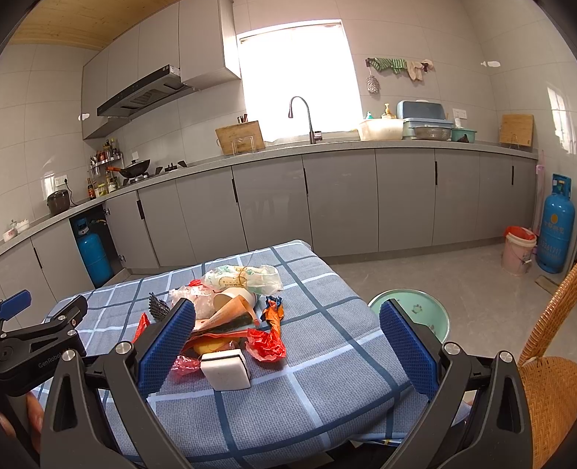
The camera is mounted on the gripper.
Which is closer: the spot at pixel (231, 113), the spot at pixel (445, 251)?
spot at pixel (445, 251)
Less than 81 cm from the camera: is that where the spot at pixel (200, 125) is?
No.
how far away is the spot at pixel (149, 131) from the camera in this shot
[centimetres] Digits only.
179
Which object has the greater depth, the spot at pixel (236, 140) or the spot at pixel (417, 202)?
spot at pixel (236, 140)
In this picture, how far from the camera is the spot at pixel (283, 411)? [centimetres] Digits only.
21
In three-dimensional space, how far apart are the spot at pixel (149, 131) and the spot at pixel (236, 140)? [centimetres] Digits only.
102
